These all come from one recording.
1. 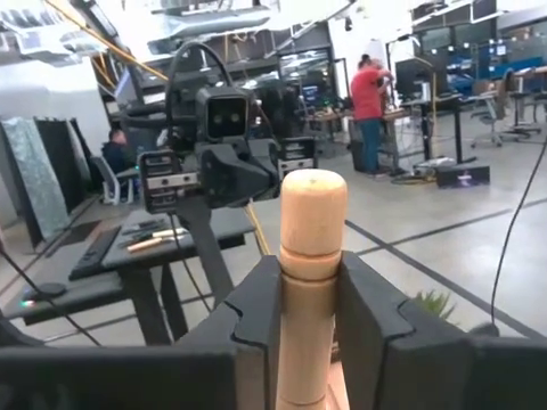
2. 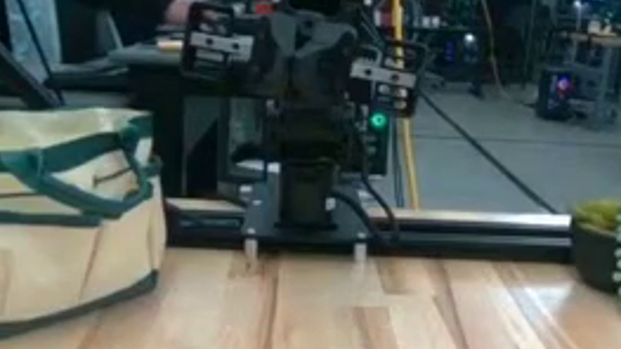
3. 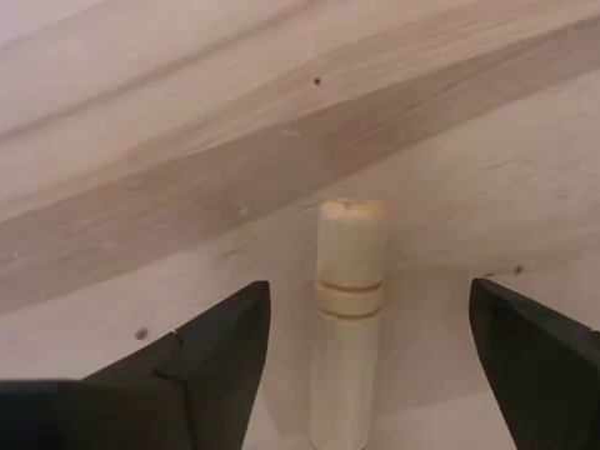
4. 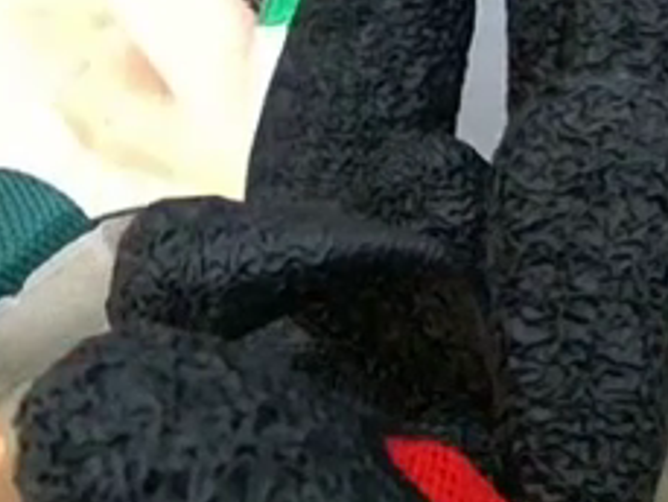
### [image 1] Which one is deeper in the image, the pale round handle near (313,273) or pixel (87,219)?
pixel (87,219)

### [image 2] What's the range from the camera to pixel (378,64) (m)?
0.59 metres

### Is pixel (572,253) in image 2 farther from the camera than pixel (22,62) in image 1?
no

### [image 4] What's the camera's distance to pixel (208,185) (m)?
0.37 metres

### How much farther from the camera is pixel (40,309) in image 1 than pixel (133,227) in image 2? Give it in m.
0.44 metres

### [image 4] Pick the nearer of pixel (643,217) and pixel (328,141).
pixel (643,217)

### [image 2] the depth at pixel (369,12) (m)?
0.62 metres

